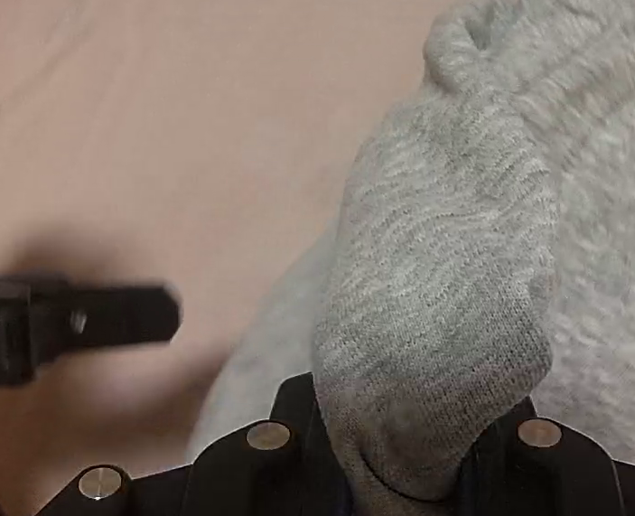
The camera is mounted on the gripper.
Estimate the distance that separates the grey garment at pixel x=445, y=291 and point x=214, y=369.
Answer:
The Euclidean distance from the grey garment at pixel x=445, y=291 to point x=214, y=369 measures 15.7 cm.
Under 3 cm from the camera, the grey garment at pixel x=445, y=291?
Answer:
No.
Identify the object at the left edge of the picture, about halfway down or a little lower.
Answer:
It is a blurry black mechanical part with a rounded end, probably part of a gripper.
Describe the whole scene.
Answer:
Soft grey fabric fills the right side of the view, with a thick fold of it caught between black gripper parts at the bottom. Behind it is a plain pinkish-beige surface with some soft shadows. Another dark mechanical part pokes in from the left.
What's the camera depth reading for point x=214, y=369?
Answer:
From the viewpoint of this photo, point x=214, y=369 is 22.1 cm away.
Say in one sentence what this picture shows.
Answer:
A black gripper is holding a bunched fold of grey knit fabric above a pinkish-beige surface.
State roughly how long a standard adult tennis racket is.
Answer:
A standard adult tennis racket is about 69 cm (27 inches) long.
